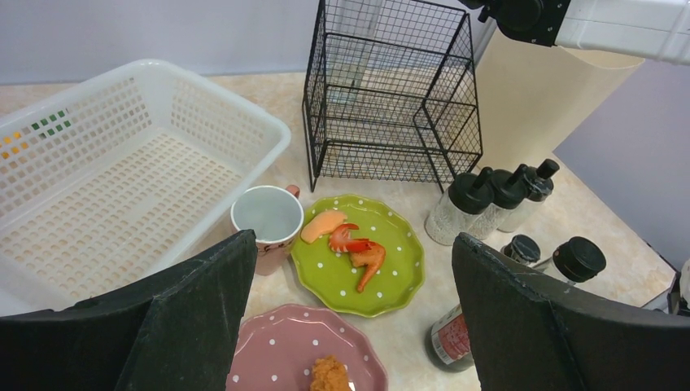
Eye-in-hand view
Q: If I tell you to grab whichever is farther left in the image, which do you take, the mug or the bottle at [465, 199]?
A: The mug.
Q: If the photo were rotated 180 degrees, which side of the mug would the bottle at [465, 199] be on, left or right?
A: Left.
